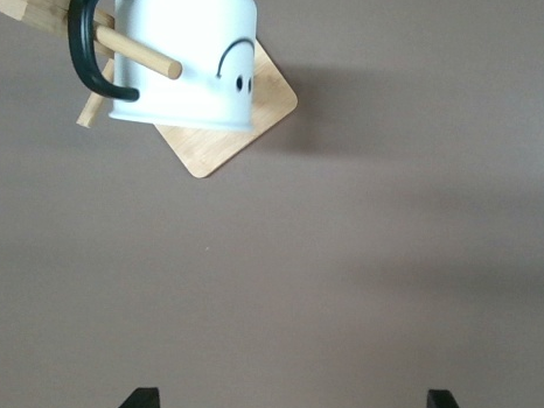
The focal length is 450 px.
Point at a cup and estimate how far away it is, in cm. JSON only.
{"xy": [190, 15], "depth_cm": 25.3}
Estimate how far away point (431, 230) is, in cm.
56.7
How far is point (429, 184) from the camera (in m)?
0.557
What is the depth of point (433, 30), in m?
0.524
